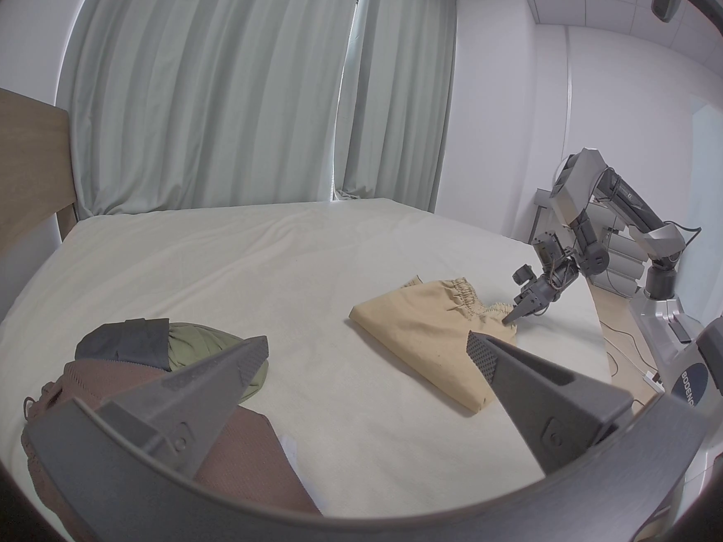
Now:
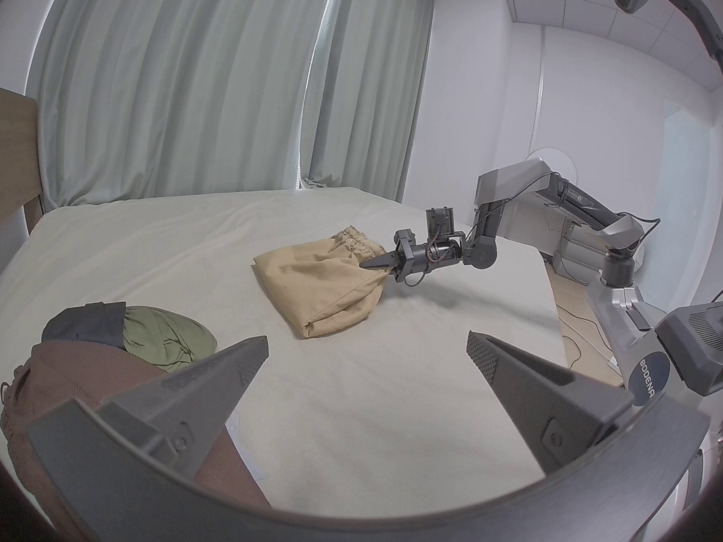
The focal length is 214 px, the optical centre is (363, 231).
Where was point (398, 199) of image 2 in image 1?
[431, 209]
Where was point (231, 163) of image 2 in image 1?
[267, 176]
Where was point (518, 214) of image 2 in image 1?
[553, 222]
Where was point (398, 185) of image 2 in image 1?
[430, 195]
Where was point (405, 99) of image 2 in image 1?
[435, 107]
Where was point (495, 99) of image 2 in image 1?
[526, 104]
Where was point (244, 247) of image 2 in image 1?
[287, 261]
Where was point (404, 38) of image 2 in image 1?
[430, 46]
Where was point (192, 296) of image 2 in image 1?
[238, 313]
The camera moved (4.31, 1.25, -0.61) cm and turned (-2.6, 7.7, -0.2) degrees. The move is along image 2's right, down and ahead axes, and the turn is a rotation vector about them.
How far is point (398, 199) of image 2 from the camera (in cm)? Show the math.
Match in image 1: (431, 209)
Lens distortion: small
Without the rotation = (431, 209) rotated by (2.6, -7.7, 0.2) degrees = (401, 200)
Disparity in x = 401 − 398 = 3 px, too small to triangulate
Depth by eye ≈ 238.1 cm
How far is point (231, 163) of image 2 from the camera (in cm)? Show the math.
Match in image 1: (267, 176)
Lens distortion: too large to triangulate
Depth by eye ≈ 103.8 cm
